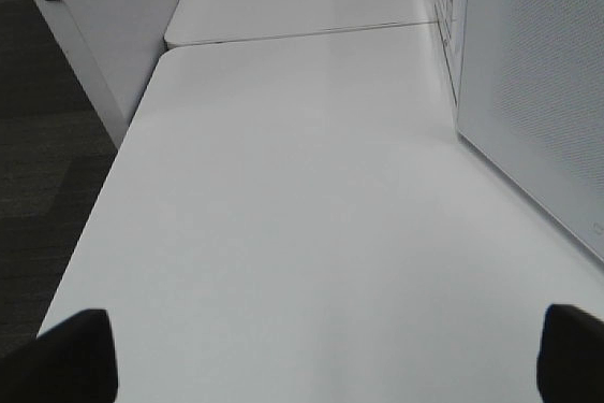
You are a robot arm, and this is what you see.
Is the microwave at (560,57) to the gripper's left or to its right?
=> right
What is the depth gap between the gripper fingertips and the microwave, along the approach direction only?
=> approx. 10.6 inches
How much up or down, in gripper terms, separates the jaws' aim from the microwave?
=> 1.5 inches up
